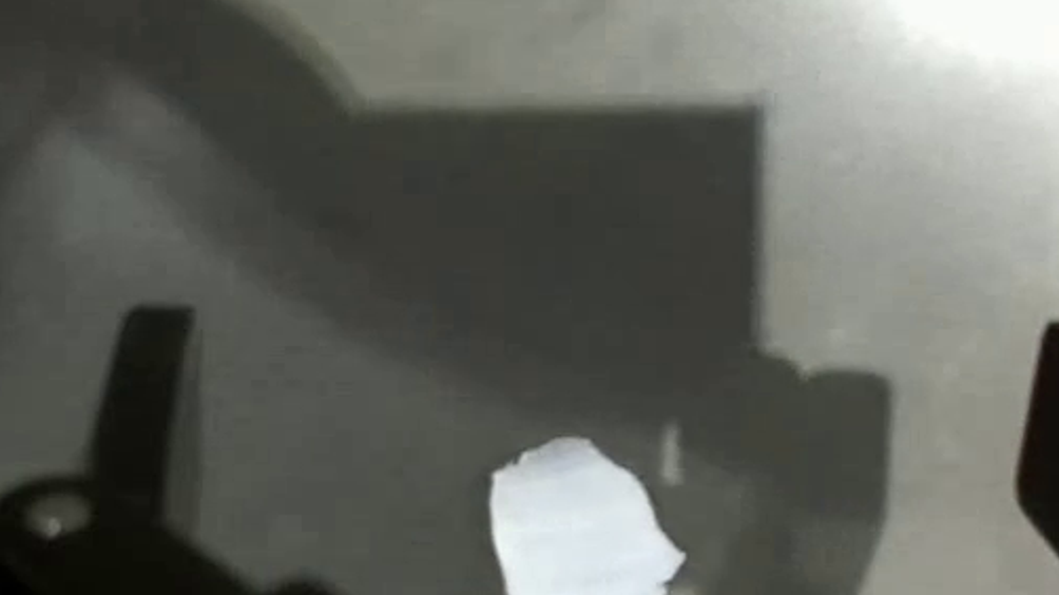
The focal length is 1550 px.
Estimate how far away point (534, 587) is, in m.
0.308
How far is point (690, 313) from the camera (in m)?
0.296
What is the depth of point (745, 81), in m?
0.290
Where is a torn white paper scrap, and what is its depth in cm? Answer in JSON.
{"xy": [583, 553], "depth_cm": 30.6}
